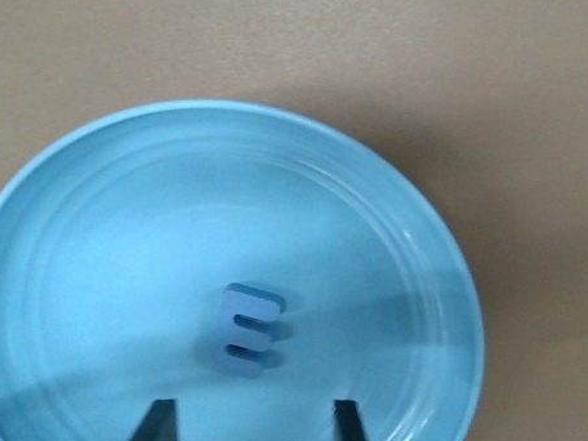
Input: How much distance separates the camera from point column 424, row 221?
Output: 6.6 in
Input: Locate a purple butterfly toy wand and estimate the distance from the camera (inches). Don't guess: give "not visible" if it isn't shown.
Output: not visible
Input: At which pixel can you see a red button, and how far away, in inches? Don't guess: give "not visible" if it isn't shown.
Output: not visible
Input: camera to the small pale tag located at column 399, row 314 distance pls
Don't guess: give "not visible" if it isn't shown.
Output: not visible
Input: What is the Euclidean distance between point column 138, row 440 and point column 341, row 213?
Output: 4.0 in
